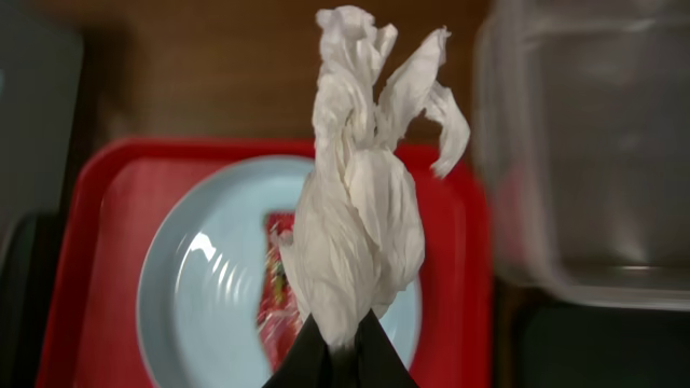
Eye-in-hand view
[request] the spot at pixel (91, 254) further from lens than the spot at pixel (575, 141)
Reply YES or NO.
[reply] YES
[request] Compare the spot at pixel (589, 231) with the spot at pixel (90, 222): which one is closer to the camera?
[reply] The spot at pixel (589, 231)
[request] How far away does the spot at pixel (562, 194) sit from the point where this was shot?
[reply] Roughly 22.2 cm
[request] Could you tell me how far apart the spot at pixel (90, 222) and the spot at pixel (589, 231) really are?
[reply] Roughly 34.9 cm
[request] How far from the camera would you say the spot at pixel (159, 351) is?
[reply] Roughly 23.0 cm
